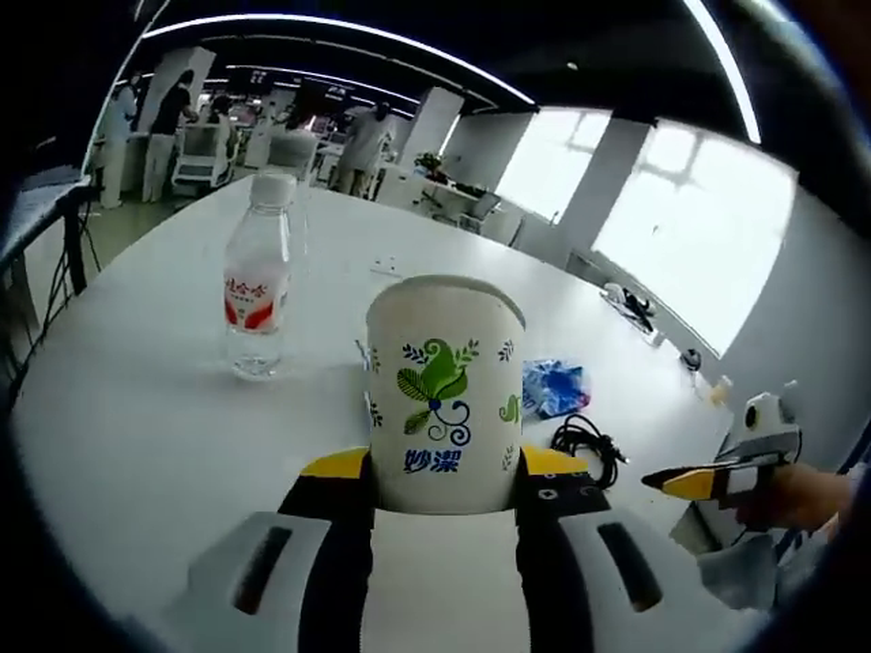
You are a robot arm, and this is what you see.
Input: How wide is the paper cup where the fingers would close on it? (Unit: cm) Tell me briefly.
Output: I'd put it at 5.3 centimetres.
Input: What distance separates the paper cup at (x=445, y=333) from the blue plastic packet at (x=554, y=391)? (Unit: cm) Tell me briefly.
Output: Somewhere around 36.1 centimetres.
